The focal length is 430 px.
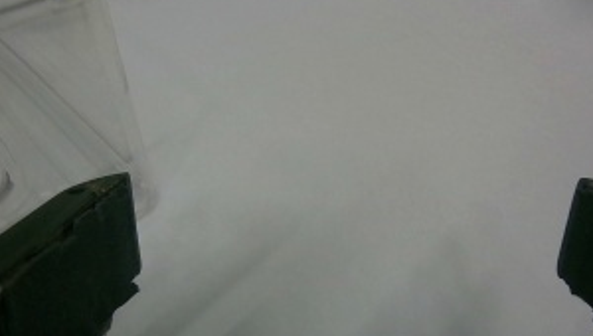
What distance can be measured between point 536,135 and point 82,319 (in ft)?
0.624

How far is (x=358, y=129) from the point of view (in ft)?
0.597

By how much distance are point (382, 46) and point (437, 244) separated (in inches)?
4.65

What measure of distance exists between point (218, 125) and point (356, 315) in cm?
9.3

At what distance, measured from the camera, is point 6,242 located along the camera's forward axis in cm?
6.3

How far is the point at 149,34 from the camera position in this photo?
0.695 ft

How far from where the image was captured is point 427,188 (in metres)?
0.164

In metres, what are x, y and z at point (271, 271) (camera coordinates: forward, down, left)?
(0.136, 0.033, 0.008)

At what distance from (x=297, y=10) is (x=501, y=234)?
0.520 ft

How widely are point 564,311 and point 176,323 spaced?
122 millimetres

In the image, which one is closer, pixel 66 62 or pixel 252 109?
pixel 66 62

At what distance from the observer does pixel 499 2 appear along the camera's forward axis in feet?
0.882

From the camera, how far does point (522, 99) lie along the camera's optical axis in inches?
8.10

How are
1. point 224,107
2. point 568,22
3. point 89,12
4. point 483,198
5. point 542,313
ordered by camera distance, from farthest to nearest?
point 568,22 > point 224,107 > point 483,198 > point 542,313 > point 89,12

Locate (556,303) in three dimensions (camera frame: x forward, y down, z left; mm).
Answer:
(136, 44, -85)

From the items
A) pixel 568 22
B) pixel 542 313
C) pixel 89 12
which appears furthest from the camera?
pixel 568 22

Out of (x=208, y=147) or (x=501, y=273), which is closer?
(x=501, y=273)

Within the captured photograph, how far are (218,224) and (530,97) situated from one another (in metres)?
0.163

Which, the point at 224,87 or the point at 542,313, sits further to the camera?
the point at 224,87

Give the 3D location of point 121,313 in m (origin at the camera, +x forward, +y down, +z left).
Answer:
(0.124, 0.042, 0.050)

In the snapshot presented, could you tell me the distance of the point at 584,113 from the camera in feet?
0.666

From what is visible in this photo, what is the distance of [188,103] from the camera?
0.601 feet

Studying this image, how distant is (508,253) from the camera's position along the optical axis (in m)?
0.147
